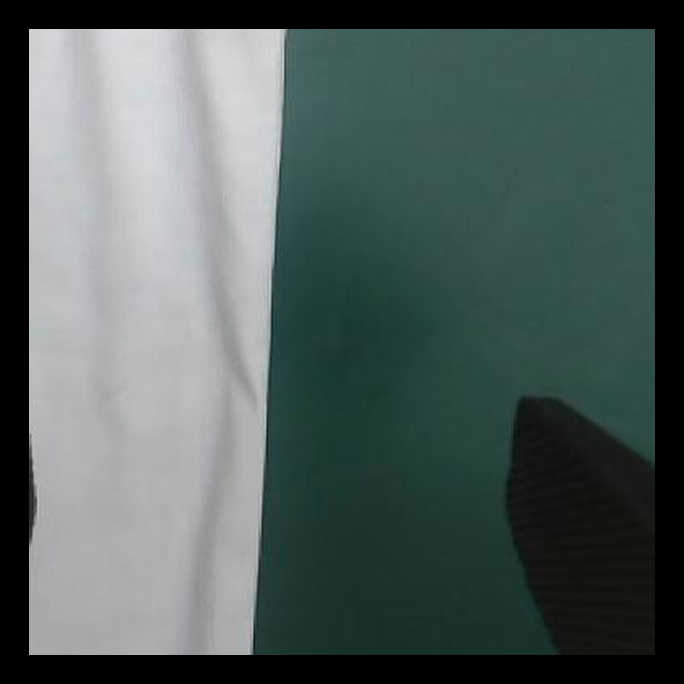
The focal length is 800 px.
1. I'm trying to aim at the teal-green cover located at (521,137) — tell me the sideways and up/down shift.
7.9 cm to the right, 1.7 cm up
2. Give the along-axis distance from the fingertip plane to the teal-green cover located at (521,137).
14.1 cm
